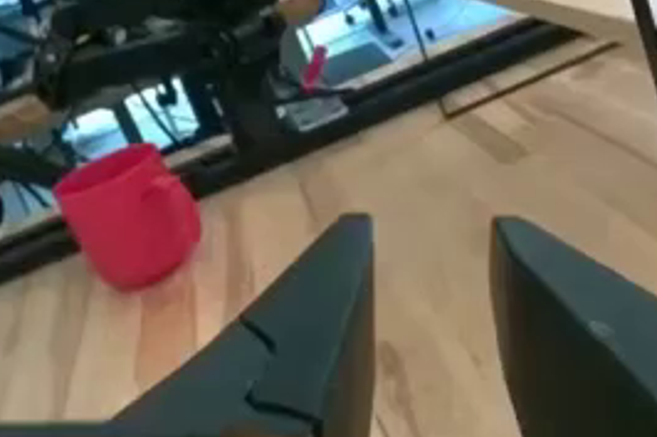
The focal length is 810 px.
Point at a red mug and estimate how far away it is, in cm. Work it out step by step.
Pixel: (127, 208)
Edges: (79, 246), (184, 186)
Span in the image = sqrt((184 - 79)^2 + (246 - 186)^2) = 121 px
Physical span: about 9.0 cm
Distance from the camera = focal length * physical span / span in the image = 810 * 9.0 / 121 = 60.2 cm
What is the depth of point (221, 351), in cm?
6.8
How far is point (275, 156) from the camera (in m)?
0.78
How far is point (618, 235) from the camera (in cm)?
46.0
